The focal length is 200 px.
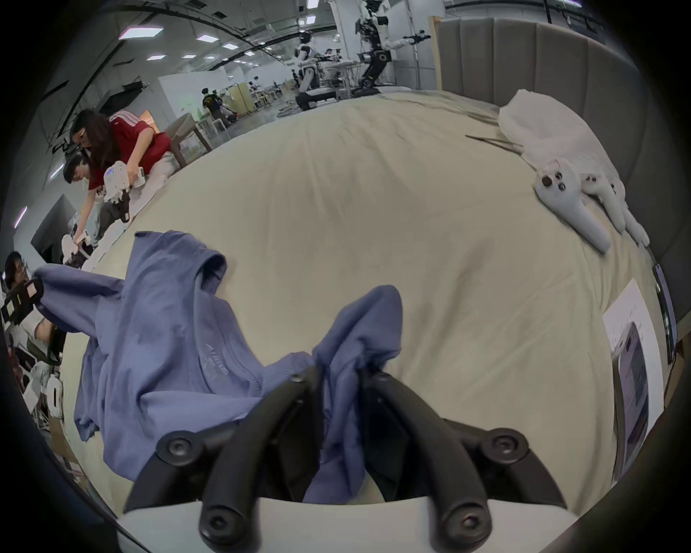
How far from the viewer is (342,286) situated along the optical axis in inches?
5.84

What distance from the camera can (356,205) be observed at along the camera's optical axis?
0.639 ft

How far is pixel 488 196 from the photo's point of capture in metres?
0.173

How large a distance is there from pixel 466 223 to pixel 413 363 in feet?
0.426

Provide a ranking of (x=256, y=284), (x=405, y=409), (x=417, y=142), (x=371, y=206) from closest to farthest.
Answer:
(x=405, y=409)
(x=256, y=284)
(x=371, y=206)
(x=417, y=142)

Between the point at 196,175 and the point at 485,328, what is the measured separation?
0.684 m

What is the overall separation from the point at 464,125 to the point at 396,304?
422mm

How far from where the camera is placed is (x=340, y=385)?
9.2 cm

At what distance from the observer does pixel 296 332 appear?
13.5 cm

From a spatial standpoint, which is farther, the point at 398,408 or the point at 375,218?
the point at 375,218

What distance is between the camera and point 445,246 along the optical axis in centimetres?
15.0

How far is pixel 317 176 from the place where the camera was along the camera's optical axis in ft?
0.798

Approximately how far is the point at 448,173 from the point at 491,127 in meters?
0.274

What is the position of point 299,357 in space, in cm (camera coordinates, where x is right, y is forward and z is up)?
(-2.9, 11.9, -5.0)

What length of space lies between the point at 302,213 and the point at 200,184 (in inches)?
14.11

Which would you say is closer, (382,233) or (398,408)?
(398,408)

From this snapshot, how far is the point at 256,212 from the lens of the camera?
226 mm

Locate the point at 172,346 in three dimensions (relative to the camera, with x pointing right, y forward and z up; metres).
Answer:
(-0.160, 0.137, -0.064)

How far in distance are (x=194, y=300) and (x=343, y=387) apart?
0.154 m

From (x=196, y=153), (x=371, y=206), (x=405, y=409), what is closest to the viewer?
(x=405, y=409)

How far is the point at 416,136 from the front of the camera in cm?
27.2

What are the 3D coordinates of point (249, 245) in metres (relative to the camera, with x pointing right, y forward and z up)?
(-0.099, 0.194, 0.032)

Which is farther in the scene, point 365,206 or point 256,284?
point 365,206
